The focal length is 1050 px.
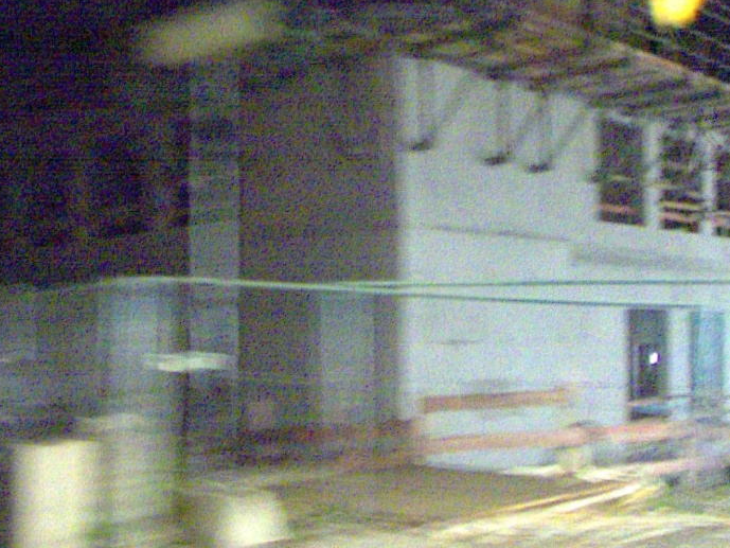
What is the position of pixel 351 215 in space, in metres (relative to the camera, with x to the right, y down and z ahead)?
(-0.31, -1.03, 19.77)

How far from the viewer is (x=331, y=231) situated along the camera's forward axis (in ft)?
65.8

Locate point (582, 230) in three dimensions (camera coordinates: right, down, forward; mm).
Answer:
(4574, -864, 23812)

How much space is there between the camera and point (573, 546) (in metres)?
8.66

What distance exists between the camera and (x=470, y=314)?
807 inches

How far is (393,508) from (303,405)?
10963 mm

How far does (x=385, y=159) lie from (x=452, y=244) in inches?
81.6

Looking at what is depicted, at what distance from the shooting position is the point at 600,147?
89.9ft

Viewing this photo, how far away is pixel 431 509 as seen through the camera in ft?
31.2

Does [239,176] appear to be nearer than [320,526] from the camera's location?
No

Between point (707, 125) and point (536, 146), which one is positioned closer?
point (536, 146)

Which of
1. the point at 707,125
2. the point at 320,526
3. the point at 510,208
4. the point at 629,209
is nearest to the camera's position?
the point at 320,526

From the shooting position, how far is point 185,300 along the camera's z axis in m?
22.7

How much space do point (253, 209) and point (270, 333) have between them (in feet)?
8.08

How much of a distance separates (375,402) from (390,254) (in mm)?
2591

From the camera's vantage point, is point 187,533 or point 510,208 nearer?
point 187,533

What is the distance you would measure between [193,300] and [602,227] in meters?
9.21

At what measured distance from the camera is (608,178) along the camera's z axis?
85.2 ft

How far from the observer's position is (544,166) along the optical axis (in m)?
22.5

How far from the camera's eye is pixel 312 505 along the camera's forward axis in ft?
32.3

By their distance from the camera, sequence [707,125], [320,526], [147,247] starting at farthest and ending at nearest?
1. [707,125]
2. [147,247]
3. [320,526]

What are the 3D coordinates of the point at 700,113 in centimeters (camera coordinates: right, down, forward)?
(789, -361, 2715)

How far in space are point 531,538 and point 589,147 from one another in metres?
16.4
